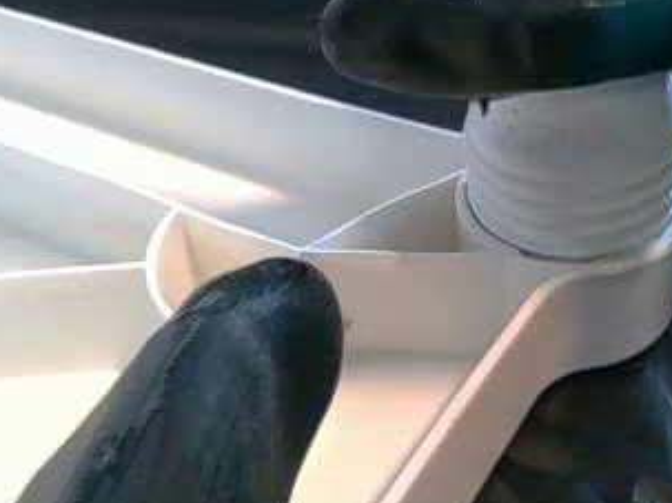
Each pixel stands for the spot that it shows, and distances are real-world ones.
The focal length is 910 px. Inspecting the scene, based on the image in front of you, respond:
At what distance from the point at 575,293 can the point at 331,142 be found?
7.8 centimetres

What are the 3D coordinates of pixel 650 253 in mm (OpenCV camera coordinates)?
(62, 0, 171)

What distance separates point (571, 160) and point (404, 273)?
4.0 cm

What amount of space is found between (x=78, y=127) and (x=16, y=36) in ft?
0.11

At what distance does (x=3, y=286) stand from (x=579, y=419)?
0.13 m

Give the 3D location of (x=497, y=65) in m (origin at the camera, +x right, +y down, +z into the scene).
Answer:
(0.023, -0.027, 0.128)

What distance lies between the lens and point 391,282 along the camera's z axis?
0.595 ft

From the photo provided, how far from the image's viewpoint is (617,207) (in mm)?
165

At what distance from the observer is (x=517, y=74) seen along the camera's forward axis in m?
0.13

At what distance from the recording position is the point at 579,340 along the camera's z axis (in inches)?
7.10

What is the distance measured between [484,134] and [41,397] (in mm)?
117

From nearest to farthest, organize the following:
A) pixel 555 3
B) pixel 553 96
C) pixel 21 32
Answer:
1. pixel 555 3
2. pixel 553 96
3. pixel 21 32

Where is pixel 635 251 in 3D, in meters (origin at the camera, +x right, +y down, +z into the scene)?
(0.058, 0.000, 0.170)

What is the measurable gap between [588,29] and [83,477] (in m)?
0.09

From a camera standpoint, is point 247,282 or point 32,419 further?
point 32,419

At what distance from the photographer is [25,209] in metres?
0.26

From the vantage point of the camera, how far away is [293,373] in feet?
0.28

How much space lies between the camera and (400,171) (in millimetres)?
213

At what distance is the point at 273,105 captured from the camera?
22.9 cm

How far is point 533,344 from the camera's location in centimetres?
16.9

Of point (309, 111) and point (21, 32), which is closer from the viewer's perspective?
point (309, 111)

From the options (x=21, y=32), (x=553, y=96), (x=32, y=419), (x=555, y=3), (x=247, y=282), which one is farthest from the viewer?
(x=21, y=32)

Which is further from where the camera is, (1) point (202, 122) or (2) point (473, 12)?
(1) point (202, 122)
